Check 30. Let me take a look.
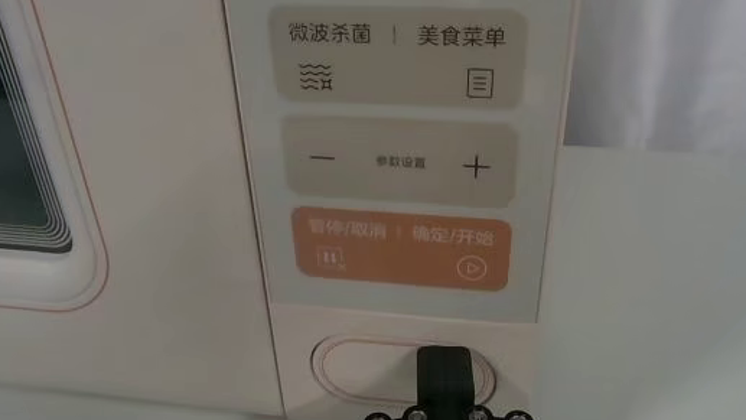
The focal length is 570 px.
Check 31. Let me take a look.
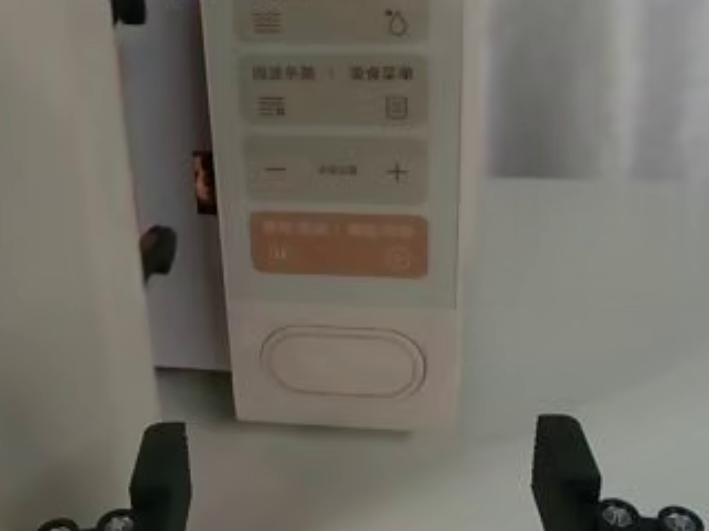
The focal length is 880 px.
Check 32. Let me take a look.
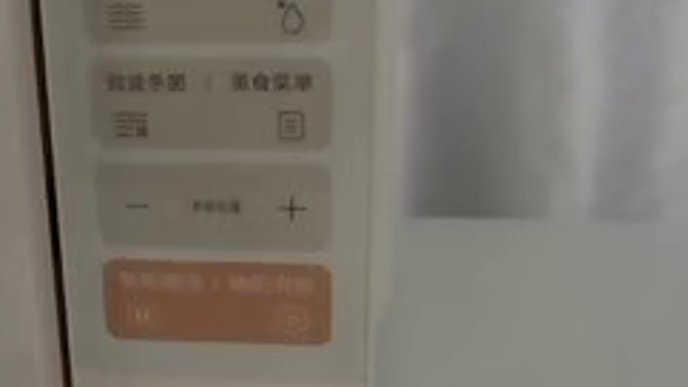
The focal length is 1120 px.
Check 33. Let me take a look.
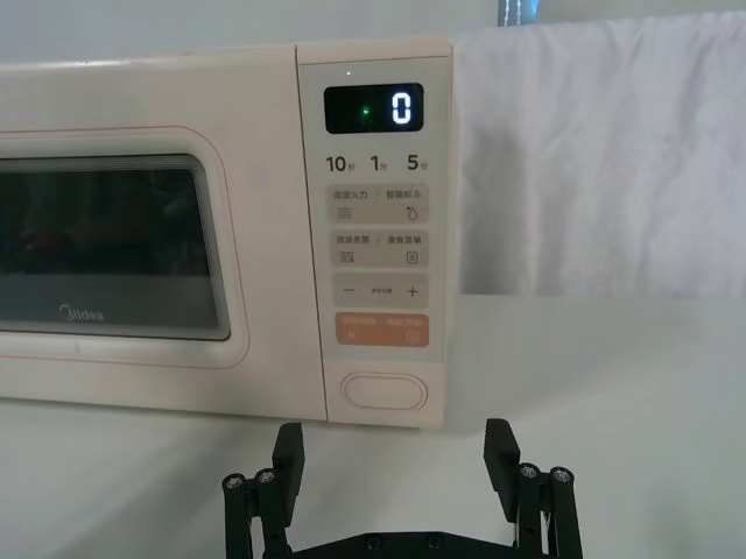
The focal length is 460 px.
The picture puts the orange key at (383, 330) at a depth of 11.4 inches.
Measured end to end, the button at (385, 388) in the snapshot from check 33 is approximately 2.2 inches.
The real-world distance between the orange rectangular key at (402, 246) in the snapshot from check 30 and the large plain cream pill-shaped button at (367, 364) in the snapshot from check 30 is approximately 1.9 inches.
